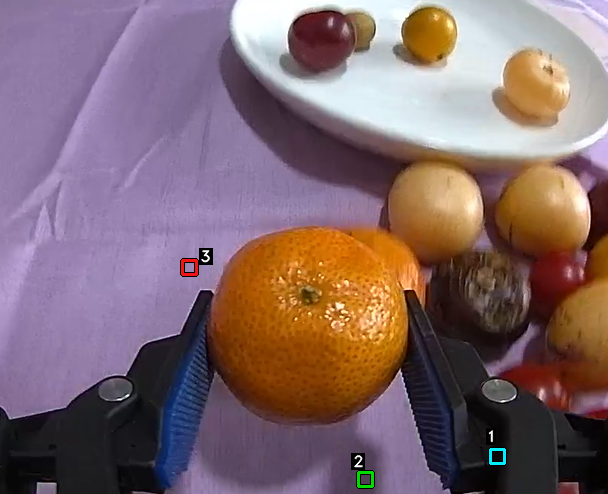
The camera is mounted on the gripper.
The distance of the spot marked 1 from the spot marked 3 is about 14.8 centimeters.
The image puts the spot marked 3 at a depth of 18.9 centimeters.
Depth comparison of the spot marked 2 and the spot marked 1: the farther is the spot marked 2.
